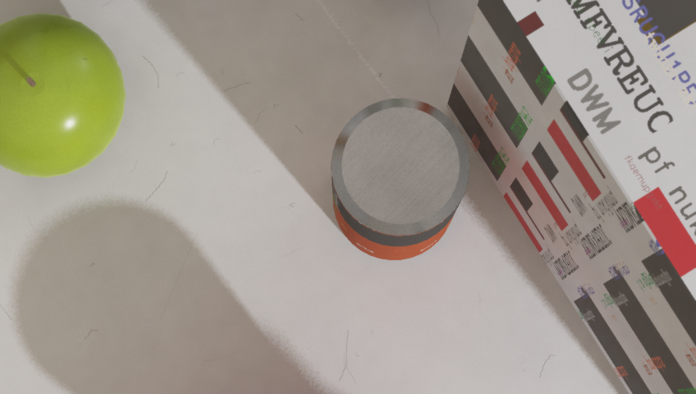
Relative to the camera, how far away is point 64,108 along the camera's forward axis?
966mm

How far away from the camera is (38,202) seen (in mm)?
1024

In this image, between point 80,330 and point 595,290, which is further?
point 80,330

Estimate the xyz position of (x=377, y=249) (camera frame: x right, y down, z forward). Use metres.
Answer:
(0.012, 0.022, 0.970)

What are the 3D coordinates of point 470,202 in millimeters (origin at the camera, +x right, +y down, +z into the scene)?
(54, 2, 1024)

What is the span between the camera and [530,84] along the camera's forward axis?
30.60 inches

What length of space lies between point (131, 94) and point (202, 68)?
0.033 meters

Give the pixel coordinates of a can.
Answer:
(398,177)

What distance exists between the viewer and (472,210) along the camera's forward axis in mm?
1024

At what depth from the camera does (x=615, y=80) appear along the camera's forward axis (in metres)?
0.735

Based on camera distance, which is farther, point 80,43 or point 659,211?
point 80,43

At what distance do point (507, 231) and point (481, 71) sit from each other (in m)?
0.169

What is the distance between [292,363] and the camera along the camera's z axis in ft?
3.336

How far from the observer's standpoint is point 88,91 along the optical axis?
38.19 inches

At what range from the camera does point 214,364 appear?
3.335ft

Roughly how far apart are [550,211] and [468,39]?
0.095 metres

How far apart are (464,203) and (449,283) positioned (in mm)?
36

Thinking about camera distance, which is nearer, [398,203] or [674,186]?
[674,186]
